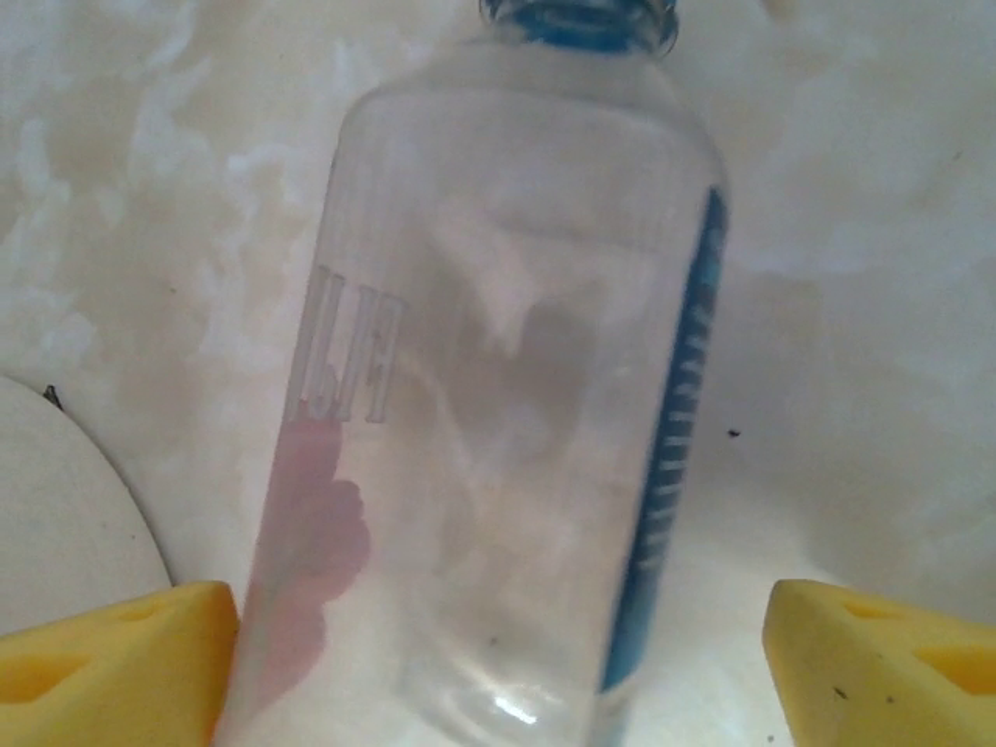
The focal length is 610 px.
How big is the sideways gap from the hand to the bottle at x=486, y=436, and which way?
left: 0.003 m
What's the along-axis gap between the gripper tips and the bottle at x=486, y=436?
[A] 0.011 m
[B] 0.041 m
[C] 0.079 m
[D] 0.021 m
[B] 0.041 m
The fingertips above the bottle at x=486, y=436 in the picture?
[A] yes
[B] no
[B] no
